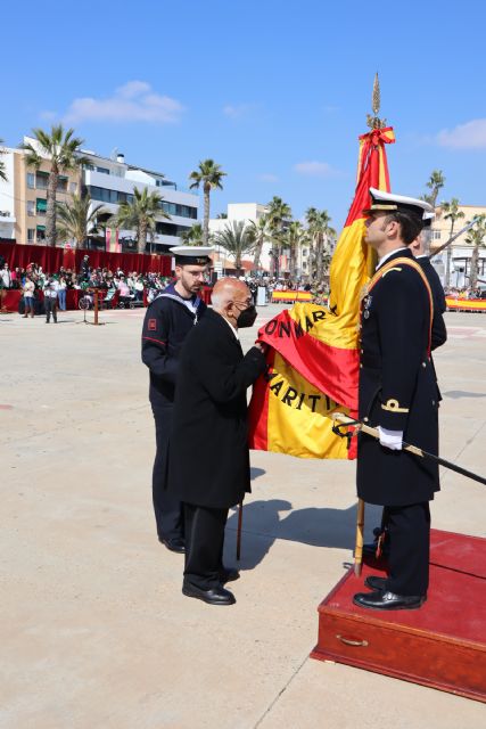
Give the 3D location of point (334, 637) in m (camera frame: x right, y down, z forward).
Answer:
(0.40, 1.19, 3.04)

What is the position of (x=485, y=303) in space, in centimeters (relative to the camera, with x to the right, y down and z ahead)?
(1450, -364, 4156)

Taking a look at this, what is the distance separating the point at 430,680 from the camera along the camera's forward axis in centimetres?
288

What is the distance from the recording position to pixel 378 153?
153 inches

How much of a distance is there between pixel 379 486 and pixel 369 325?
0.71 meters

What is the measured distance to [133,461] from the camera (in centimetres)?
620

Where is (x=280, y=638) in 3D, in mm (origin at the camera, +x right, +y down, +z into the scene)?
(176, 1281, 3252)

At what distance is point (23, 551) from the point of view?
4.18 m

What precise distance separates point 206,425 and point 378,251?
46.7 inches

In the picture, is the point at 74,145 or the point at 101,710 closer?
the point at 101,710

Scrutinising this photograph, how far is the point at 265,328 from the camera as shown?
12.5ft

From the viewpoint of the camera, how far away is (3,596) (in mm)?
3594

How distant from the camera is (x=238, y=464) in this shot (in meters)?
3.55

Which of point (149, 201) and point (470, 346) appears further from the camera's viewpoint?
point (149, 201)

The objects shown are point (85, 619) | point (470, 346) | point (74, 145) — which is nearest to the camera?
point (85, 619)

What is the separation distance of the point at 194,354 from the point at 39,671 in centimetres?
155

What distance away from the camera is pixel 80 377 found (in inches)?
428

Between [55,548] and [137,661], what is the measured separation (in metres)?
1.41

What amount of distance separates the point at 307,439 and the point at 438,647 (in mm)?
1286

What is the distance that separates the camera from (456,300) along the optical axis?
4262 centimetres

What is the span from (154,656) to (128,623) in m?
0.34

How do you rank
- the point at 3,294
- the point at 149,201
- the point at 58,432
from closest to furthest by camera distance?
1. the point at 58,432
2. the point at 3,294
3. the point at 149,201

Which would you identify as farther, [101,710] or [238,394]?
[238,394]
